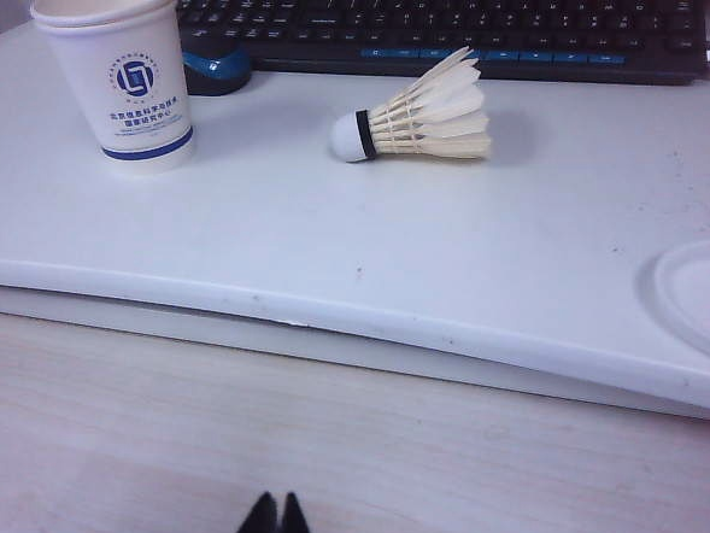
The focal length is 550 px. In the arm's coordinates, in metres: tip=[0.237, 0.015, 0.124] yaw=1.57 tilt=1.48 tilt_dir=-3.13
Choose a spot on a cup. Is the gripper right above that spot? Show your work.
Cup: at (116, 47)
Going straight down, the gripper lands: below the image
Gap right in the image ~ -0.102 m
Gap up in the image ~ 0.234 m
Image right, in the arm's axes = (cos(yaw), sin(yaw)) = (cos(1.57), sin(1.57)) = (0.001, 1.000)
Image up, in the arm's axes = (-sin(yaw), cos(yaw)) = (-1.000, 0.001)
Move = gap right * image right + gap up * image up = -0.102 * (0.001, 1.000) + 0.234 * (-1.000, 0.001) = (-0.234, -0.102) m
Goal = tip + move = (0.237, 0.015) + (-0.234, -0.102) = (0.003, -0.087) m
Length of the move = sqrt((-0.234)**2 + (-0.102)**2) = 0.255 m
Lined up (within 0.02 m)? 0.255 >= 0.02, so no
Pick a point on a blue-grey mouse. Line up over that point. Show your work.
Blue-grey mouse: at (218, 66)
Going straight down, the gripper lands: below the image
Gap right in the image ~ -0.085 m
Gap up in the image ~ 0.361 m
Image right, in the arm's axes = (cos(yaw), sin(yaw)) = (cos(1.57), sin(1.57)) = (0.001, 1.000)
Image up, in the arm's axes = (-sin(yaw), cos(yaw)) = (-1.000, 0.001)
Move = gap right * image right + gap up * image up = -0.085 * (0.001, 1.000) + 0.361 * (-1.000, 0.001) = (-0.361, -0.085) m
Goal = tip + move = (0.237, 0.015) + (-0.361, -0.085) = (-0.124, -0.070) m
Length of the move = sqrt((-0.361)**2 + (-0.085)**2) = 0.371 m
Already lined up (within 0.02 m)? 0.371 >= 0.02, so no
